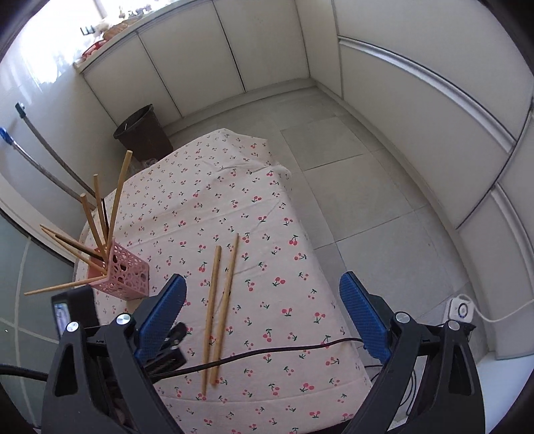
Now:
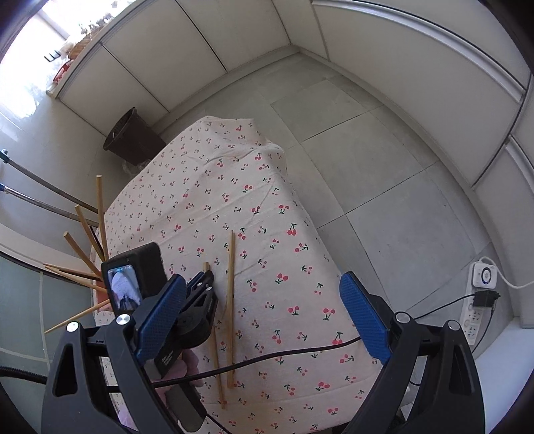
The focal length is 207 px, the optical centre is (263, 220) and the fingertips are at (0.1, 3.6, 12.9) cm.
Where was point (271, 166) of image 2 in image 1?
[280, 183]
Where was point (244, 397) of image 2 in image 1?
[226, 394]
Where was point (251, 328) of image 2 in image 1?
[243, 325]
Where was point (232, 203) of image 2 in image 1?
[240, 209]
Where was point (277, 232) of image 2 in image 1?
[280, 241]
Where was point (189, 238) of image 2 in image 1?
[192, 234]
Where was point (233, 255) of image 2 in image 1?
[235, 255]
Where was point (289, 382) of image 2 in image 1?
[274, 381]
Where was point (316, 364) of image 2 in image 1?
[303, 365]
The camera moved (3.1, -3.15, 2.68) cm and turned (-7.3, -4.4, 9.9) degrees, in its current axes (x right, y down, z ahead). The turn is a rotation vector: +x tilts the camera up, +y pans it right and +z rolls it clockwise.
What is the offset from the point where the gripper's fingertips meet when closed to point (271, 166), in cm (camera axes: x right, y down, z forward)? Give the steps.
Match in image 1: (280, 183)
Lens distortion: small
Corrected for the turn = (280, 183) rotated by (7.3, 4.4, -9.9) degrees = (288, 151)
Disparity in x = 288 - 271 = 17 px
Pixels from centre = 288 - 263 = 25 px
Depth = (focal length * move right - pixels from centre * move ahead) / disparity = (207 * 3.1 - 25 * 2.68) / 17 = (641.7 - 67) / 17 = 574.7 / 17 = 33.8 cm
Right of the camera ≈ 1.3 cm
Down from the camera ≈ -9.2 cm
Offset = (right, down, depth) - fingertips = (1.3, -9.2, 33.8) - (0.1, 3.6, 12.9) = (1.2, -12.8, 20.9) cm
Between the fingers? no
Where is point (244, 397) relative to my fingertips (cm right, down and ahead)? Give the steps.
Match in image 1: (226, 394)
Lens distortion: too large to triangulate
Depth ≈ 20.7 cm
Right of the camera ≈ -2.6 cm
Down from the camera ≈ 24.6 cm
Offset = (right, down, depth) - fingertips = (-2.6, 24.6, 20.7) - (0.1, 3.6, 12.9) = (-2.7, 21.0, 7.8) cm
Between the fingers? no
